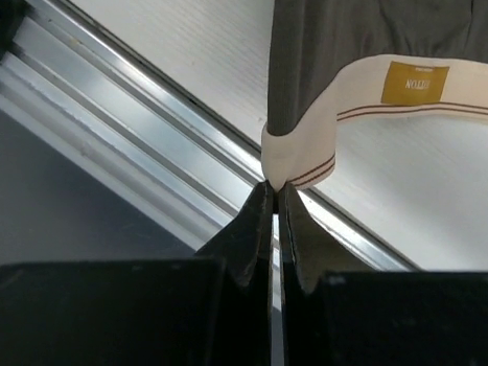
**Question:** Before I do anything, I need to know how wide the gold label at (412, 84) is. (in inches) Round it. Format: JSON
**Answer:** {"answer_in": 1}

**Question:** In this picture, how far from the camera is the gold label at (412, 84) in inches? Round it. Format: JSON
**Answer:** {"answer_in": 10}

